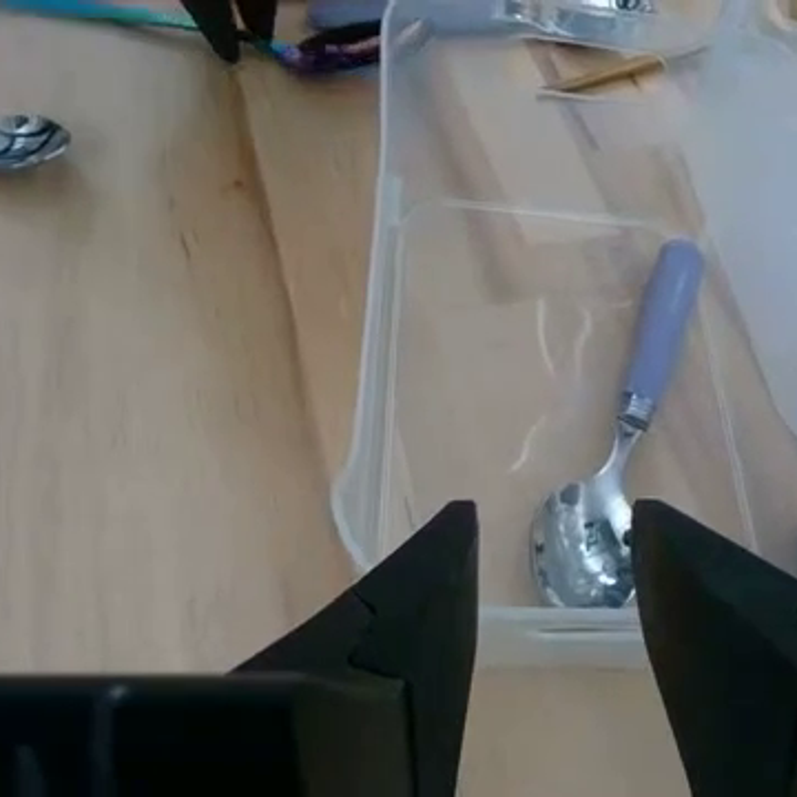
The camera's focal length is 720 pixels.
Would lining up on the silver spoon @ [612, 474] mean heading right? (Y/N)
Y

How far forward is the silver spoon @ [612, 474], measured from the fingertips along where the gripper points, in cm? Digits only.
11

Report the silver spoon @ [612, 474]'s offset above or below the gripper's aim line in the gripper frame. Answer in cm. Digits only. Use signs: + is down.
5

